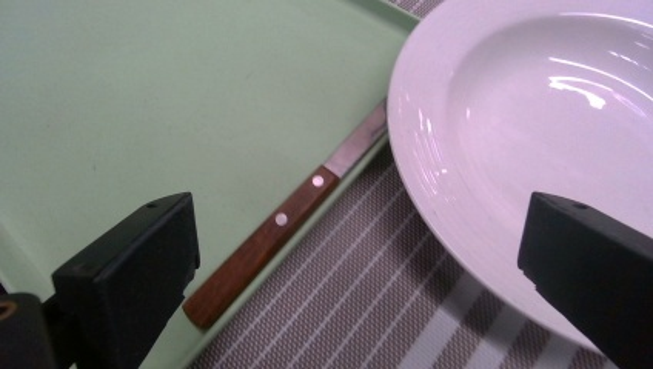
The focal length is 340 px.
Q: How far should the jaws open to grab the wooden handle?
A: 1.5 cm
Q: the depth at the pale green tray?
[A] 37.2 cm [B] 12.7 cm [C] 63.7 cm [D] 21.8 cm
A: [D]
Q: How long is the wooden handle?
[A] 23.7 cm [B] 6.4 cm [C] 9.9 cm [D] 15.3 cm
A: [C]
Q: Which one is farther, camera-wise: the white deep plate or the wooden handle?
[A] the wooden handle [B] the white deep plate
A: [B]
